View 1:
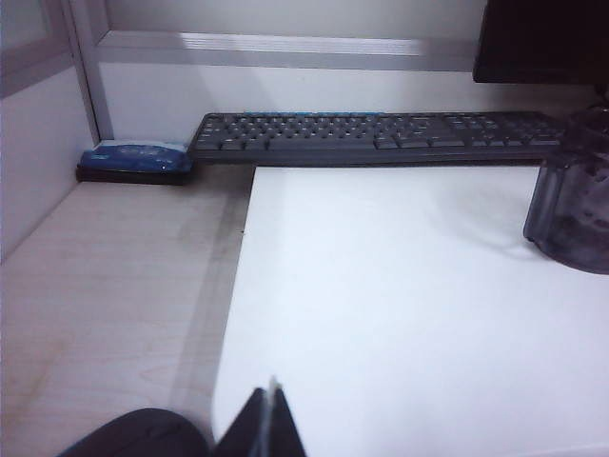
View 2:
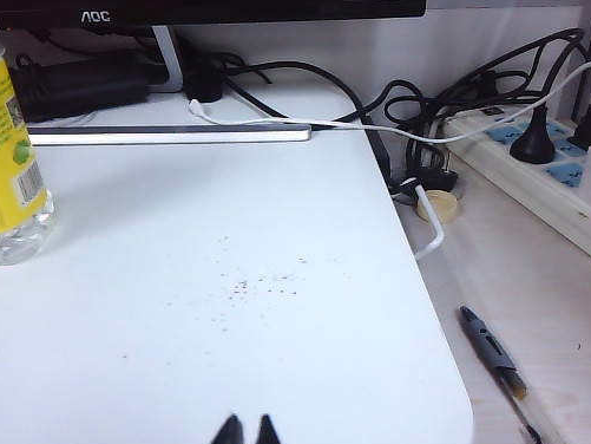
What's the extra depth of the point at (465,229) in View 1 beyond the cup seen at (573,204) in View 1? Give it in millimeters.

54

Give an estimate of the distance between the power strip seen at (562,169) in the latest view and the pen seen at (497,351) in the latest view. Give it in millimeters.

208

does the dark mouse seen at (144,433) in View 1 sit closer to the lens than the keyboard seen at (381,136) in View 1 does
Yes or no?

yes

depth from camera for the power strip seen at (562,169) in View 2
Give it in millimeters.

447

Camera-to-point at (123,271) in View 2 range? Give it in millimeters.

301

